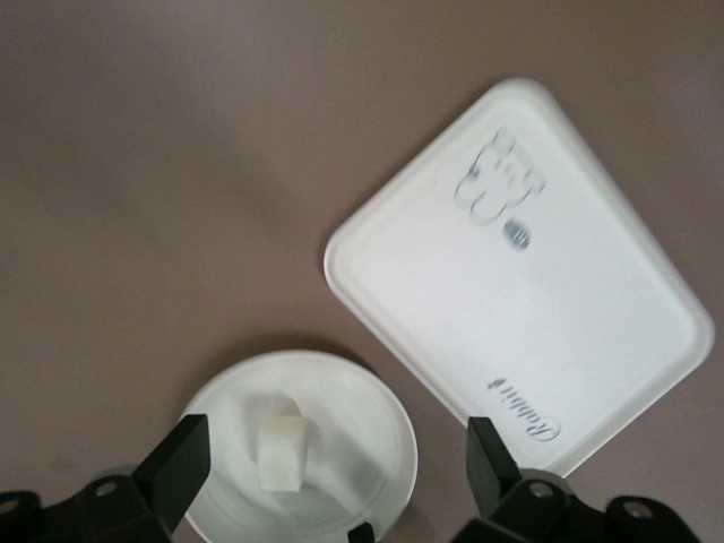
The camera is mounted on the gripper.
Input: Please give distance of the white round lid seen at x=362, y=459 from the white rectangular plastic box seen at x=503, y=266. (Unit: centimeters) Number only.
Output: 20.8
